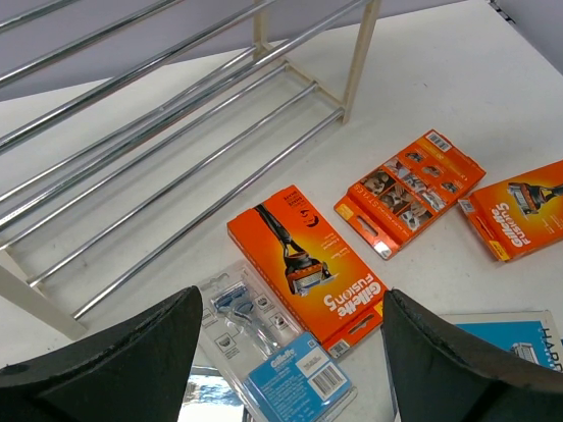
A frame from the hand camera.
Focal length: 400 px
Question: From the camera, how far is the small blister pack at x=290, y=384?
Answer: 37.9 cm.

Question: how big is the orange pack at x=310, y=267 lengthwise
Answer: 19.4 cm.

Question: Edge to edge, how wide is the orange pack at x=310, y=267?
Answer: 10.2 cm.

Question: I want to know how far the box at x=541, y=206 is from the camera.
Answer: 52.5 cm.

